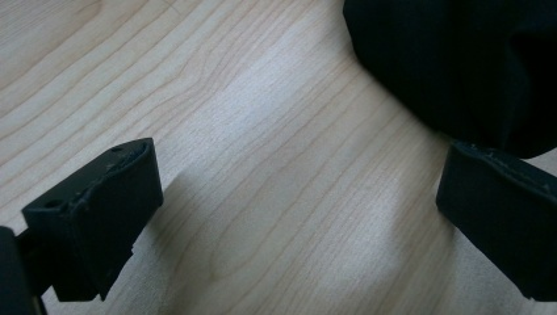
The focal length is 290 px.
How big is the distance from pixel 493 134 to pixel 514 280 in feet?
0.144

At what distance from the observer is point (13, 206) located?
0.101m

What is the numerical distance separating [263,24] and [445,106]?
0.086m

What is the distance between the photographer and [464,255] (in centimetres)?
8.9

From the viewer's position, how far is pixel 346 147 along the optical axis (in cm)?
11.5

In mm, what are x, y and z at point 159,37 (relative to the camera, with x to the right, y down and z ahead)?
(-52, -53, 125)

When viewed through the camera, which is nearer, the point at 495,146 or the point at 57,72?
the point at 495,146

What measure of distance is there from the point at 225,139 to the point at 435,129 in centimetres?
8.7

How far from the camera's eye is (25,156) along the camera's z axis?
0.107 metres

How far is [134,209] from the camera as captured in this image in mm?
72

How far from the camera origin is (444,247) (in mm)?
103

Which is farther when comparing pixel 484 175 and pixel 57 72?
pixel 57 72

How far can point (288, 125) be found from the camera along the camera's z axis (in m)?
0.116

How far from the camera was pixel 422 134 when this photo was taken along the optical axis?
4.66 inches

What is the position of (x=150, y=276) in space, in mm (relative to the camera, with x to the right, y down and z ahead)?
(-44, 41, 97)

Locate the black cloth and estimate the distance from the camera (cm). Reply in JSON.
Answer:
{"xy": [453, 59], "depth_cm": 10.2}
